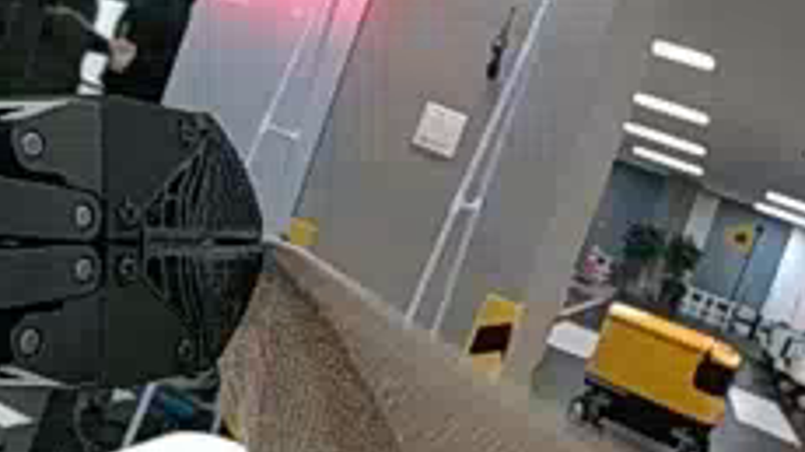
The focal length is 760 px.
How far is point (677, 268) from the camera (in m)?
8.781
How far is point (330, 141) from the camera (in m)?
2.155
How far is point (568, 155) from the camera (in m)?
2.000
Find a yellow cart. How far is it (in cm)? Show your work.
Location: (659, 369)
Endpoints: (588, 364), (721, 418)
Apparent size = √((721 - 588)² + (418 - 364)²) = 144 px
True size ≈ 72.3 cm
Depth = focal length · true size / apparent size = 760 · 72.3 / 144 = 381.6 cm
